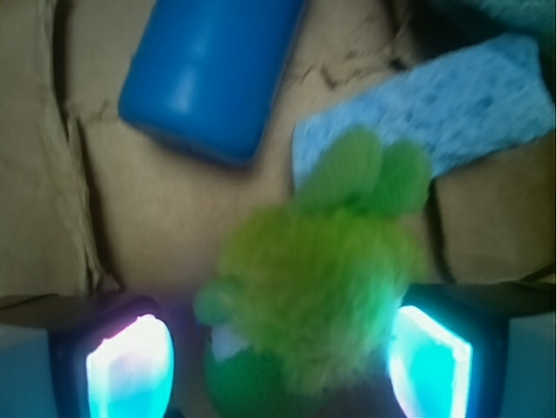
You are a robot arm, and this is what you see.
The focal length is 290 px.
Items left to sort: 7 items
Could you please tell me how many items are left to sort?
There are 7 items left to sort.

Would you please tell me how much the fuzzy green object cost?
I'm sorry, but I can't tell its price from the photo.

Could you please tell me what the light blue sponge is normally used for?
It is normally used for wiping and cleaning surfaces or dishes.

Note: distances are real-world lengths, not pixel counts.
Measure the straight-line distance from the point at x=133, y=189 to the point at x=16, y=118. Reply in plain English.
Straight-line distance, the point at x=133, y=189 to the point at x=16, y=118: 47 mm.

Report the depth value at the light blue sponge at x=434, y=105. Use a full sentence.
In camera coordinates, the light blue sponge at x=434, y=105 has a depth of 69 mm.

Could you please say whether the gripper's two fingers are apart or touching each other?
They are apart.

